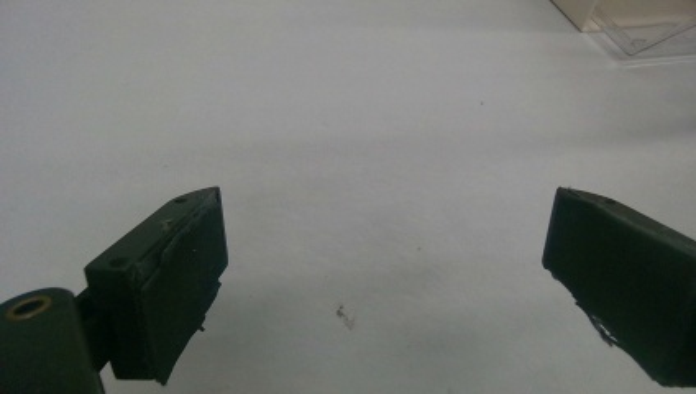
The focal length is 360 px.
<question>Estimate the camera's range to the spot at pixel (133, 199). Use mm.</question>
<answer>130mm</answer>
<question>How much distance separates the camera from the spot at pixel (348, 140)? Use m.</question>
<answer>0.157m</answer>
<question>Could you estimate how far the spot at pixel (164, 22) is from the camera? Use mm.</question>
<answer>188mm</answer>
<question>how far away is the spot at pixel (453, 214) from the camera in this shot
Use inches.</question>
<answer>5.6in</answer>
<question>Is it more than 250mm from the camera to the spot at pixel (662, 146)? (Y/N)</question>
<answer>N</answer>
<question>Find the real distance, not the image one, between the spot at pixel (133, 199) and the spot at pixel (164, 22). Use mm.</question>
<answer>112mm</answer>
